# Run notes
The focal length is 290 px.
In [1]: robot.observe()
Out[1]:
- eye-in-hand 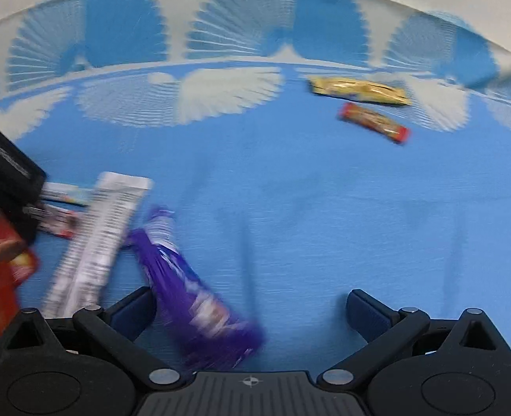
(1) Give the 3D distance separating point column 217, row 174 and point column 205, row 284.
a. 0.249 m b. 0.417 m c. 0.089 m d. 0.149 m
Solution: c
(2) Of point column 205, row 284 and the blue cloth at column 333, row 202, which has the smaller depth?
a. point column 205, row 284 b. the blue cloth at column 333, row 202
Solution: a
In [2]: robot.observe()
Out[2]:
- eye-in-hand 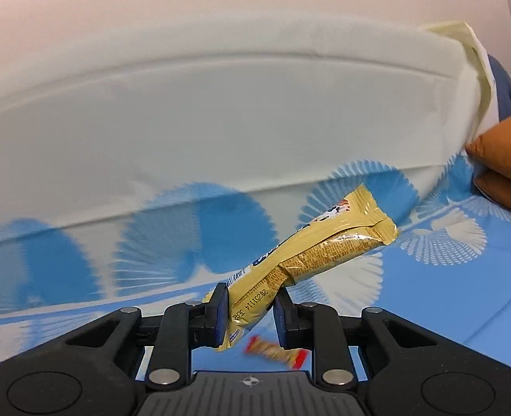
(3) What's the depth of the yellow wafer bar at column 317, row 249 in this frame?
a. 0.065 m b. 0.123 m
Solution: b
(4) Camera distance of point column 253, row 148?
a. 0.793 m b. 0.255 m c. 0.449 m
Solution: c
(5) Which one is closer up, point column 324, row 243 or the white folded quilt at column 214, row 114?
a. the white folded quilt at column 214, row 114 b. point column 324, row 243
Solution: b
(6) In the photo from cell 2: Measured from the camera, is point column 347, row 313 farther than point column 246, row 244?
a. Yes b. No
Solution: b
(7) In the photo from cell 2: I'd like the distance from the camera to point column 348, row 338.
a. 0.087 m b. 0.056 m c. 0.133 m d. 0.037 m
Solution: a
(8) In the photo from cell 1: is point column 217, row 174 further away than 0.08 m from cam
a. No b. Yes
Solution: b
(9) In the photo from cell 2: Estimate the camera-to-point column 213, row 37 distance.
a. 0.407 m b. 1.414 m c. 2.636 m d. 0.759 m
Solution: a
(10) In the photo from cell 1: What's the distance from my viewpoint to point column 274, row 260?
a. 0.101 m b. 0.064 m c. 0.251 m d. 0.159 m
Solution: d
